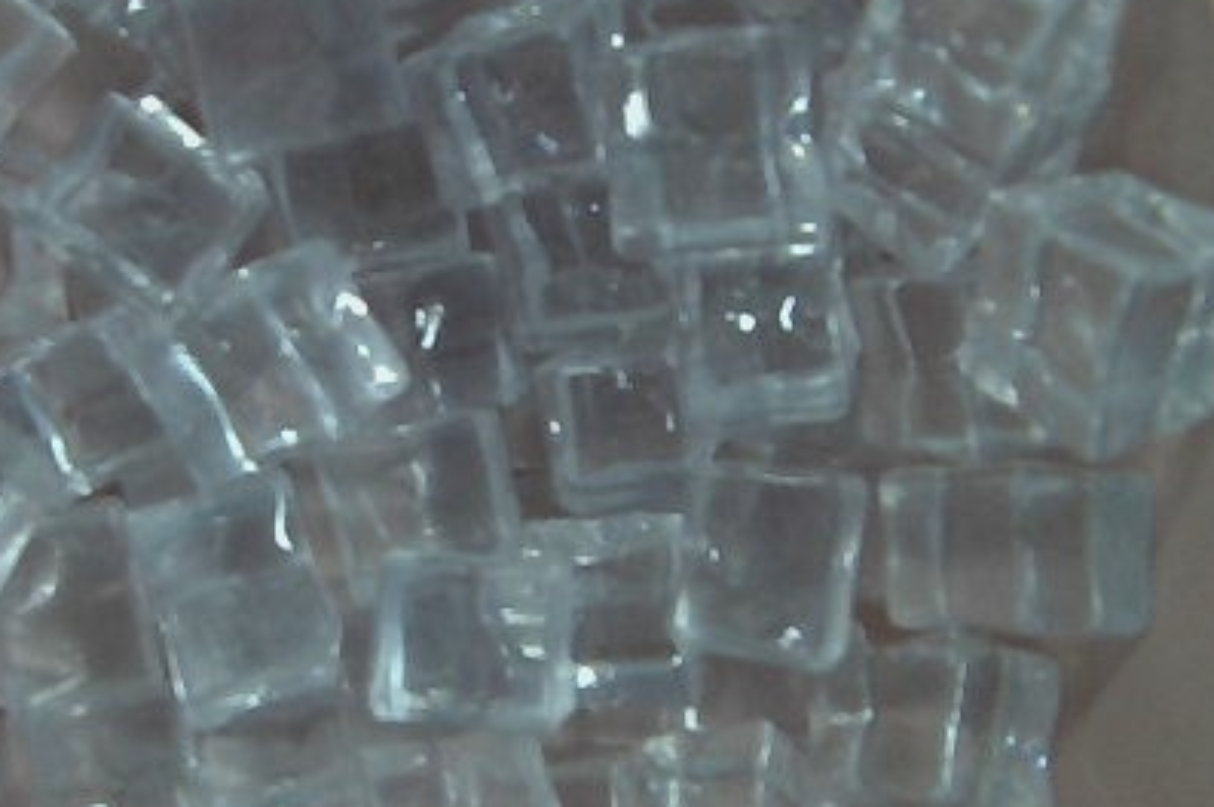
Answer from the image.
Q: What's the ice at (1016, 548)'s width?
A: 2.0 cm
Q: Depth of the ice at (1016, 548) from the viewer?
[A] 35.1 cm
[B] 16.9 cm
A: [B]
